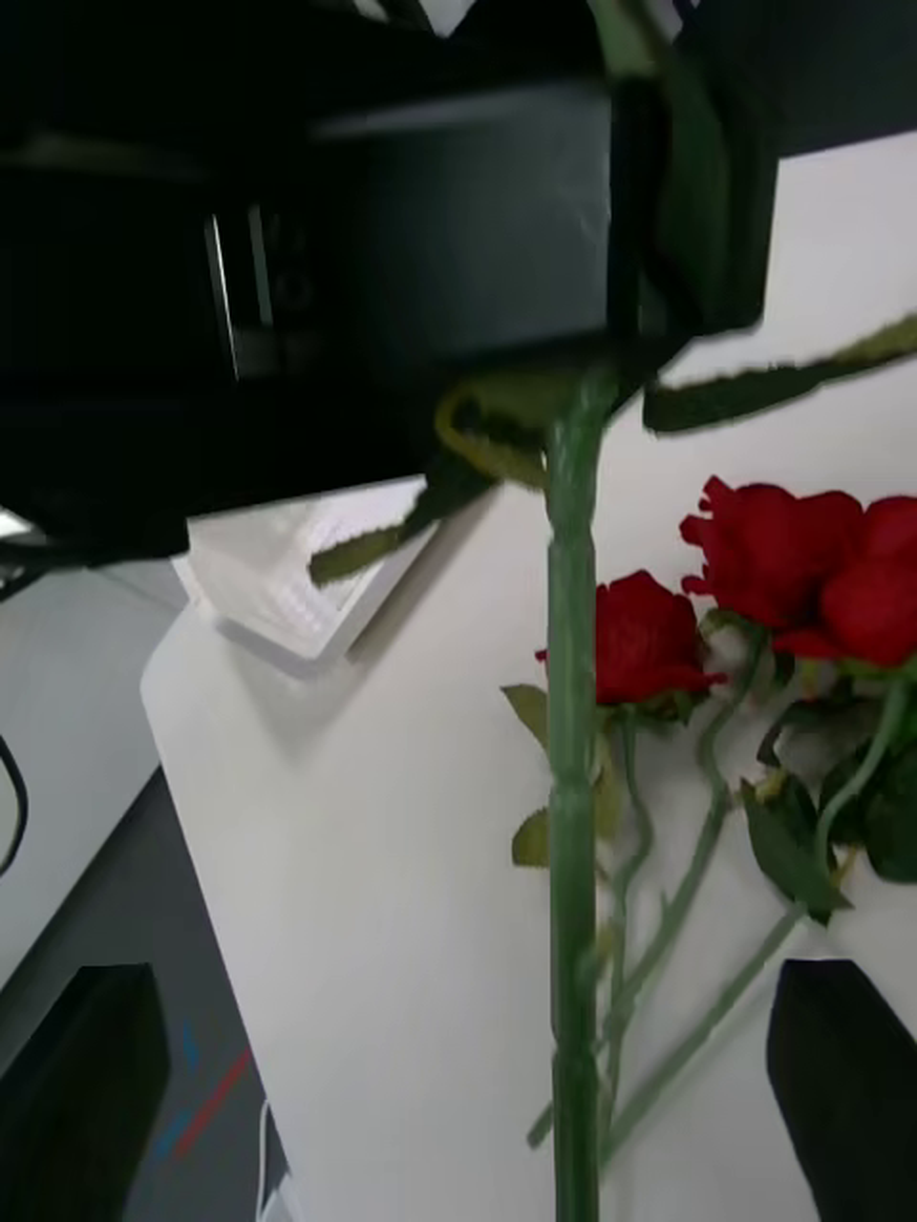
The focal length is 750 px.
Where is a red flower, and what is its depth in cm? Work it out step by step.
Pixel: (763, 554)
Edge pixels: (760, 624), (776, 487)
Size in the image = sqrt((776 - 760)^2 + (624 - 487)^2) = 138 px
Physical size ≈ 6.1 cm
Depth = focal length * physical size / size in the image = 750 * 6.1 / 138 = 33.2 cm
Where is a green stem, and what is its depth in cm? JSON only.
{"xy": [669, 927], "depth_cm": 33.0}
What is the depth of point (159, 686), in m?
0.893
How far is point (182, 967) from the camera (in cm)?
195.5
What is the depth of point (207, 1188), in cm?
151.3
